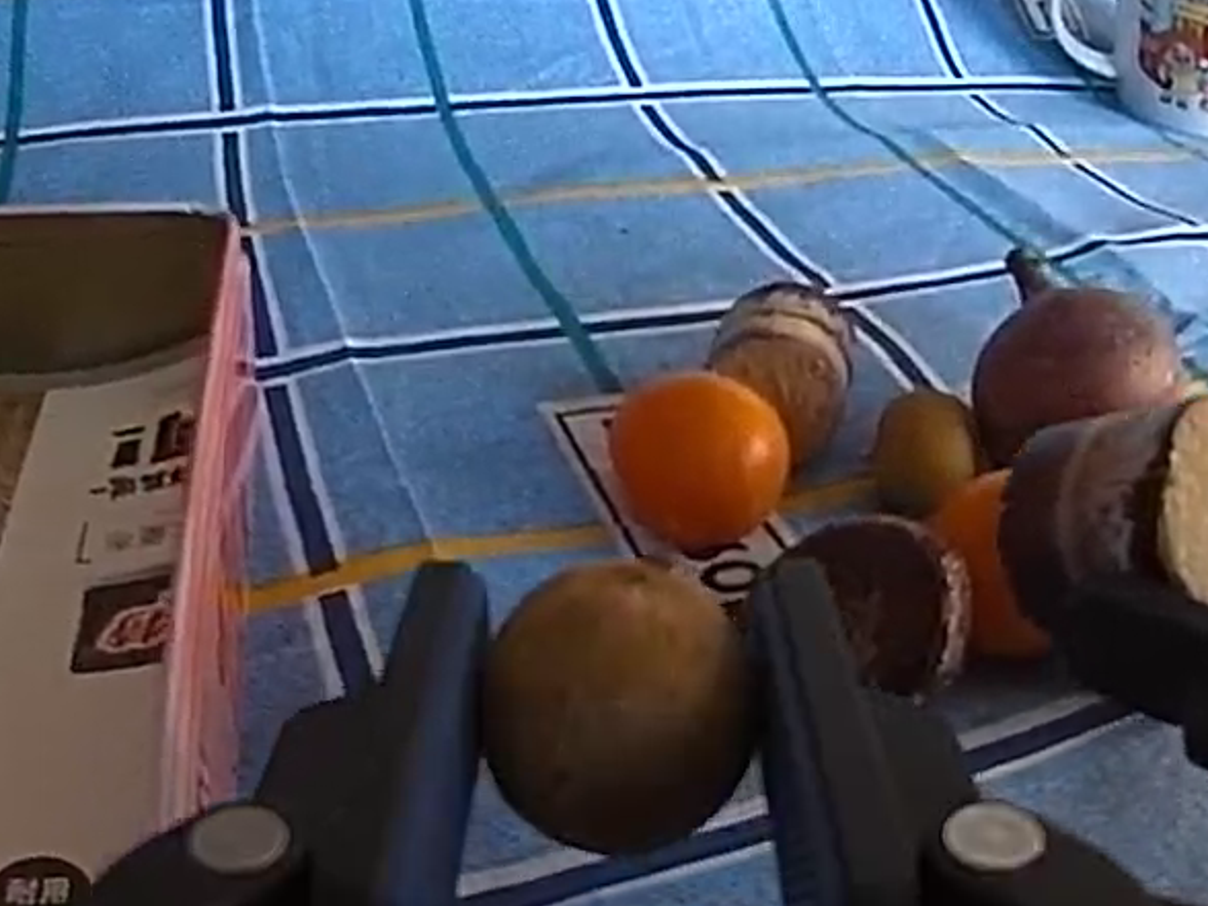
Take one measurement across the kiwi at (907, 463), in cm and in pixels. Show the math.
Actual span: about 2.8 cm
Edge pixels: (872, 495), (969, 409)
Span in pixels = sqrt((969 - 872)^2 + (495 - 409)^2) = 130 px
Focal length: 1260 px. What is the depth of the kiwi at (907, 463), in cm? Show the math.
Depth = focal length * actual span / span in pixels = 1260 * 2.8 / 130 = 27.1 cm
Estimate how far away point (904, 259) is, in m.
0.378
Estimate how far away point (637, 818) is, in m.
0.104
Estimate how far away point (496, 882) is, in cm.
17.3
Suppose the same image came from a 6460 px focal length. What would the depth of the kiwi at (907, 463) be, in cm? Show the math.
Depth = focal length * actual span / span in pixels = 6460 * 2.8 / 130 = 139.1 cm
